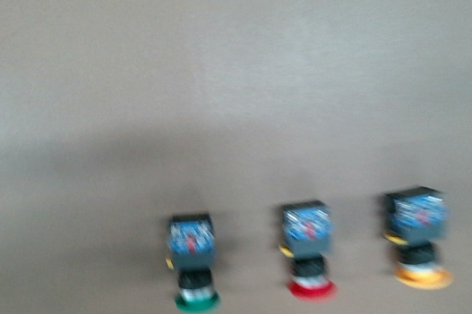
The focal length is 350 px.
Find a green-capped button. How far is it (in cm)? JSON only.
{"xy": [193, 263], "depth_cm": 26.9}
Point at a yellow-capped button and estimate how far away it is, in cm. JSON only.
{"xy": [419, 236], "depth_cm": 26.8}
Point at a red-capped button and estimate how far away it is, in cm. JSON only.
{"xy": [308, 250], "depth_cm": 27.0}
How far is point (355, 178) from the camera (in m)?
0.285
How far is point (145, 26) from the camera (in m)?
0.254
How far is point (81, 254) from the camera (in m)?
0.301
